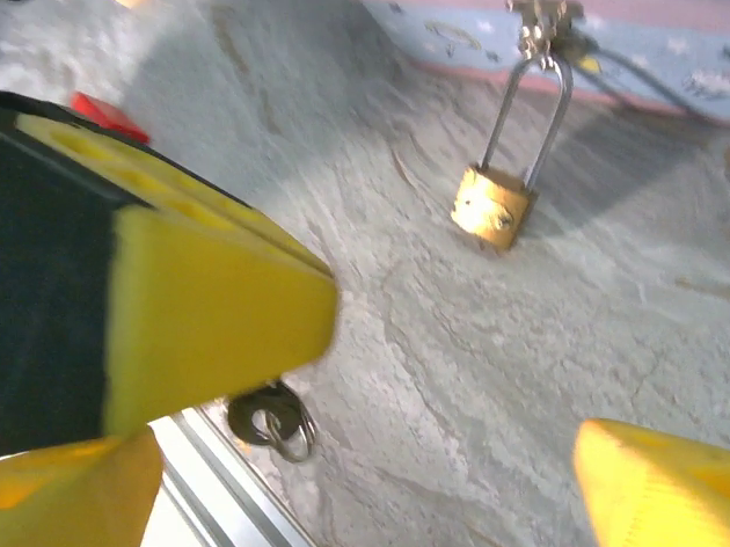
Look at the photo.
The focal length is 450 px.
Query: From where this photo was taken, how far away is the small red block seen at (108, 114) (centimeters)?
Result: The small red block seen at (108, 114) sits about 32.3 cm away.
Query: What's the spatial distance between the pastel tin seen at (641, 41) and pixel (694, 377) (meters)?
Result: Around 0.114 m, point to point.
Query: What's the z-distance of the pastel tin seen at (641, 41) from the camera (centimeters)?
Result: The pastel tin seen at (641, 41) sits about 13.1 cm away.
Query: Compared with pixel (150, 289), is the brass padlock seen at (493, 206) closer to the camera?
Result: No
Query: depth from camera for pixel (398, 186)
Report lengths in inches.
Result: Estimated at 8.8 in.
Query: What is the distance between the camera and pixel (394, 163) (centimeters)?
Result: 22.6 cm or so.
